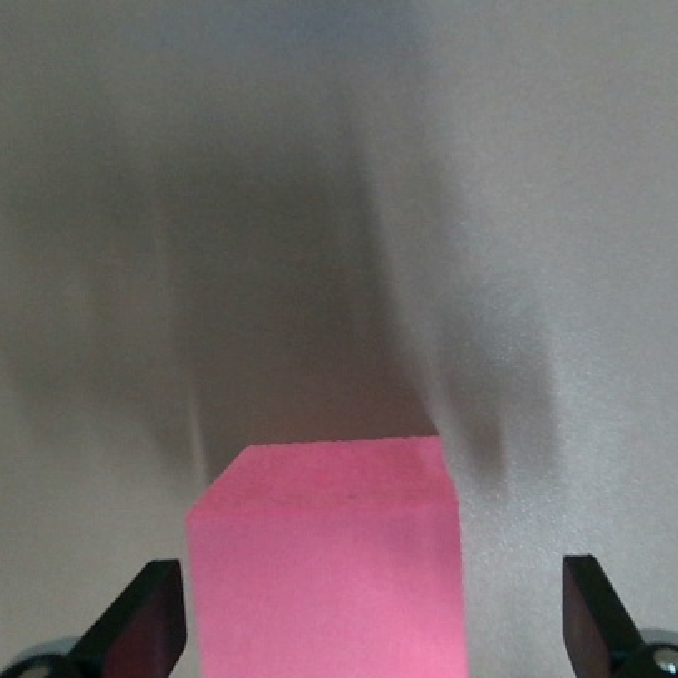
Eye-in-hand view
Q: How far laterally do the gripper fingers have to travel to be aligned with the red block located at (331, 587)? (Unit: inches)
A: 0.3 to the left
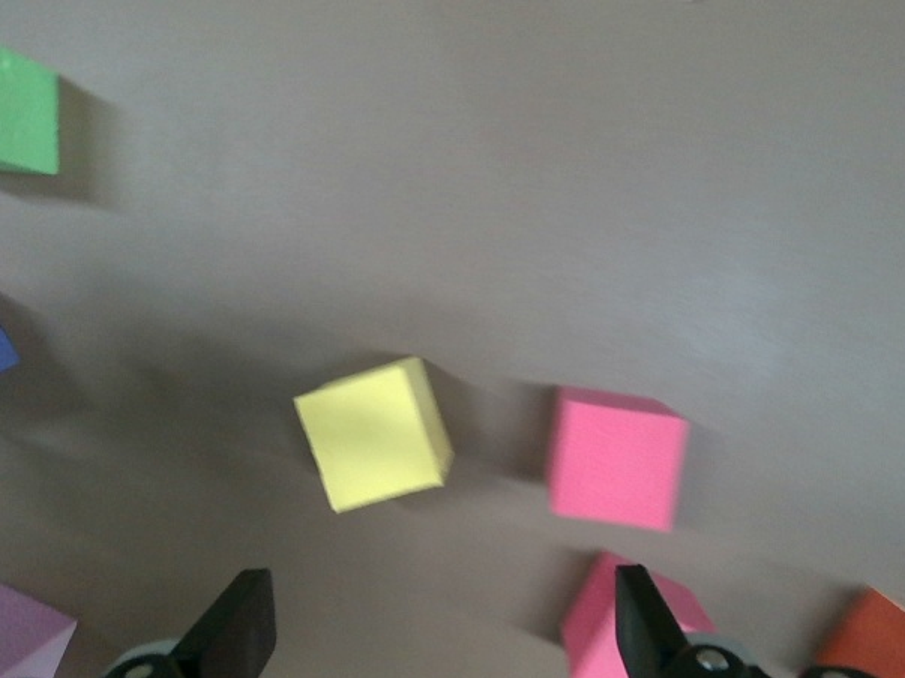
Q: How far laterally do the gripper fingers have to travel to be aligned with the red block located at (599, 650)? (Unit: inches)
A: 2.9 to the right
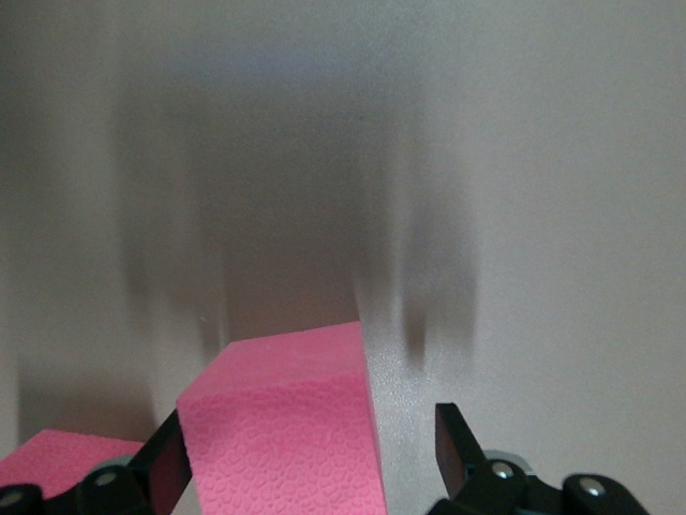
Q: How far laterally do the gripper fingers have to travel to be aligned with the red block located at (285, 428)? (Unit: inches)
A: 0.3 to the left
